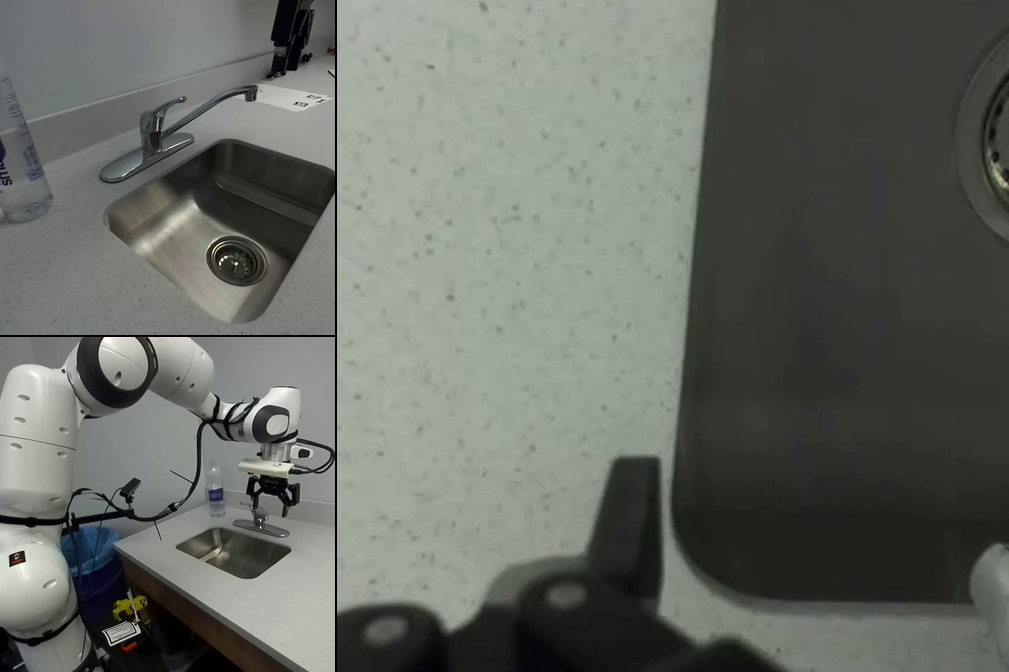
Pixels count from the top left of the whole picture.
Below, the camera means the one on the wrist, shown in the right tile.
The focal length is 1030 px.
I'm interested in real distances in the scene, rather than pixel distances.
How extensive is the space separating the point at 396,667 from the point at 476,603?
0.247 meters

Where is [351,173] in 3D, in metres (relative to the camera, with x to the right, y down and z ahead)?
(-0.089, -0.045, 0.296)

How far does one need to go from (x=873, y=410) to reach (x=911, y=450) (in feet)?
0.091

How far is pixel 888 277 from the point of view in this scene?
48.1 cm

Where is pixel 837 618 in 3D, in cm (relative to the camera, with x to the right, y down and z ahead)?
(5.9, 10.0, 36.2)

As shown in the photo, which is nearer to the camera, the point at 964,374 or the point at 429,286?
the point at 429,286

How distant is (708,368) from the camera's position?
18.92 inches

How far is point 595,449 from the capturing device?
12.97 inches

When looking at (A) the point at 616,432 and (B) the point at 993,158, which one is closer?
(A) the point at 616,432

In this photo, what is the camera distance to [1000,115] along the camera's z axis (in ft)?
1.544

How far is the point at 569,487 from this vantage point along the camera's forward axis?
33.2 cm

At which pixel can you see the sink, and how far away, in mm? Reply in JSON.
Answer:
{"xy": [855, 327], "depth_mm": 486}

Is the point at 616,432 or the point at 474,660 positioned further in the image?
the point at 616,432

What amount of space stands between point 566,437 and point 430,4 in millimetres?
132

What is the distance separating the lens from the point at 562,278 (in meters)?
0.312

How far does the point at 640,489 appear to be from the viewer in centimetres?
14.4

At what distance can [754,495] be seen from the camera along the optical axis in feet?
1.607

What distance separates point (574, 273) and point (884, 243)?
21.1 cm
